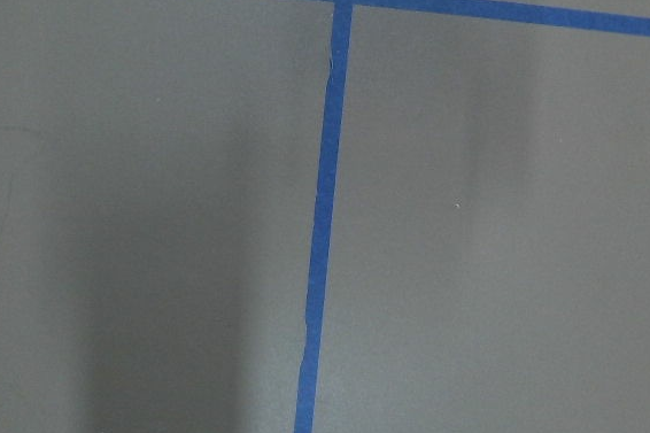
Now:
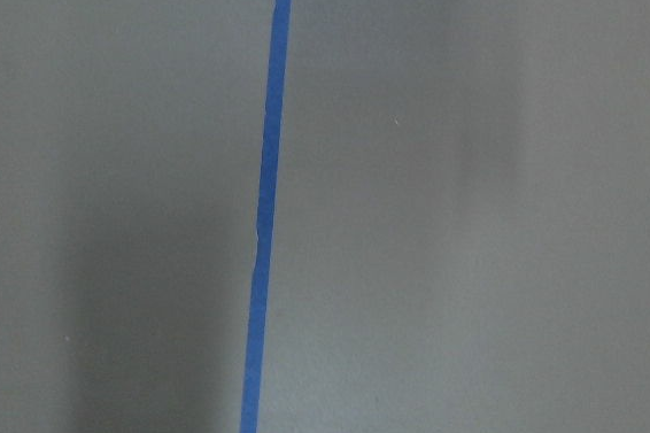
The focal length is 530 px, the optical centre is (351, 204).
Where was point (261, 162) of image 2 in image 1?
[310, 245]
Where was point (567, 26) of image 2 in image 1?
[644, 104]
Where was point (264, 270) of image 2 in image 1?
[311, 359]
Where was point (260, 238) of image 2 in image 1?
[307, 325]
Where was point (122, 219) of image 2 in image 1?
[161, 304]
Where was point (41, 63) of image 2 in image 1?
[76, 136]
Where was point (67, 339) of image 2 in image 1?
[101, 428]
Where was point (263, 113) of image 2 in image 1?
[314, 192]
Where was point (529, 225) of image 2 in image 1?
[594, 316]
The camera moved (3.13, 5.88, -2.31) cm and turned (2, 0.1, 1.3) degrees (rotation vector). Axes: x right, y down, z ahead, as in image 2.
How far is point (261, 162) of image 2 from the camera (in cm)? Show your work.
Match in image 1: (310, 245)
Lens distortion: small
With the camera's turn undone = (310, 245) rotated by (-2, -0.1, -1.3) degrees = (310, 265)
Shift in y = 265 - 162 = 103 px
Pixels from centre = 265 - 204 = 61 px
Depth = (focal length * move down - pixels from centre * move ahead) / shift = (530 * 5.88 - 61 * (-2.31)) / 103 = (3116.4 - (-140.91)) / 103 = 3257.31 / 103 = 31.6 cm
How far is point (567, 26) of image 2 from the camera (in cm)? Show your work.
Match in image 1: (644, 104)
Lens distortion: small
With the camera's turn undone = (644, 104) rotated by (-2, -0.1, -1.3) degrees = (639, 117)
Shift in y = 117 - 26 = 91 px
Pixels from centre = 117 - 204 = -87 px
Depth = (focal length * move down - pixels from centre * move ahead) / shift = (530 * 5.88 - (-87) * (-2.31)) / 91 = (3116.4 - 200.97) / 91 = 2915.43 / 91 = 32.0 cm
